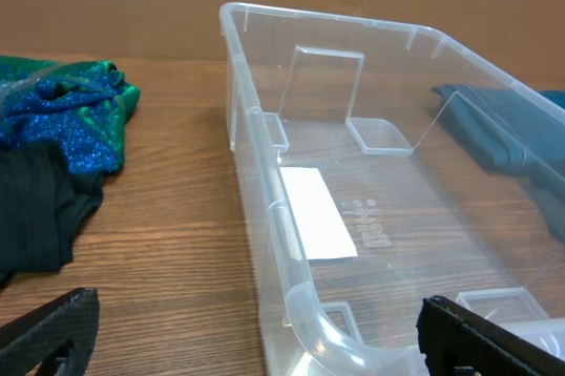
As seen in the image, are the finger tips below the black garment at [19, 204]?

Yes.

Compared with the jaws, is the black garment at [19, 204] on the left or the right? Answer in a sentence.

Relative to the gripper, the black garment at [19, 204] is on the left.

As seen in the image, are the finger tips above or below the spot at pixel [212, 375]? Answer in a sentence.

The finger tips appear above the spot at pixel [212, 375] in the image.

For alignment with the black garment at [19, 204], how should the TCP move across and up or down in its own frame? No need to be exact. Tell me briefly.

Go 0.18 metres left and 0.05 metres down.

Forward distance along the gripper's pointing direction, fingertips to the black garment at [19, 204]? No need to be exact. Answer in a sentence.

Counting only the direction the gripper points, the black garment at [19, 204] is ahead of the jaw tips by 0.15 metres.

